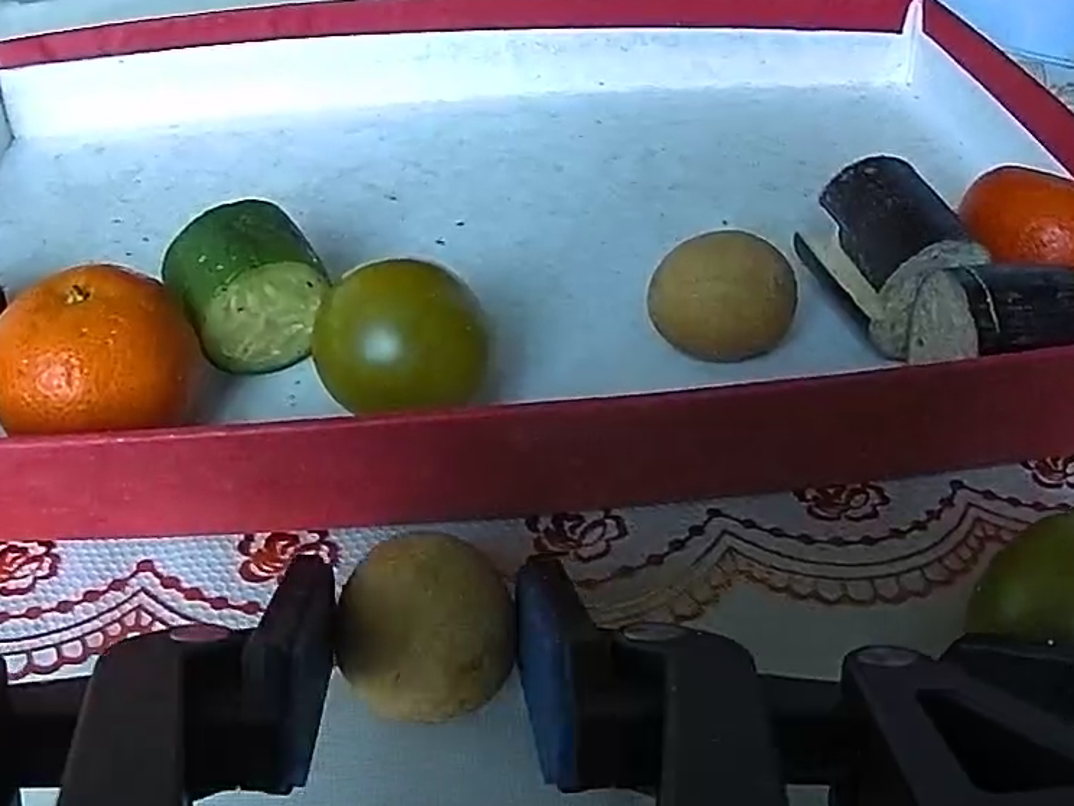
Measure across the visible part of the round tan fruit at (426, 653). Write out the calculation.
Real size ~ 2.7 cm
Edges: (426, 533), (426, 724)
Size in pixels = 724 - 533 = 191 px
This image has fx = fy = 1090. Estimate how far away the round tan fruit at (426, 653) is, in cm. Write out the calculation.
Depth = focal length * real size / size in pixels = 1090 * 2.7 / 191 = 15.4 cm
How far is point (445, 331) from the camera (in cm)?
20.3
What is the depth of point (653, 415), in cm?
17.6
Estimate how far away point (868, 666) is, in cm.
9.3
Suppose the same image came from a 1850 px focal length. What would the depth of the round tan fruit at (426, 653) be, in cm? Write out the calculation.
Depth = focal length * real size / size in pixels = 1850 * 2.7 / 191 = 26.2 cm
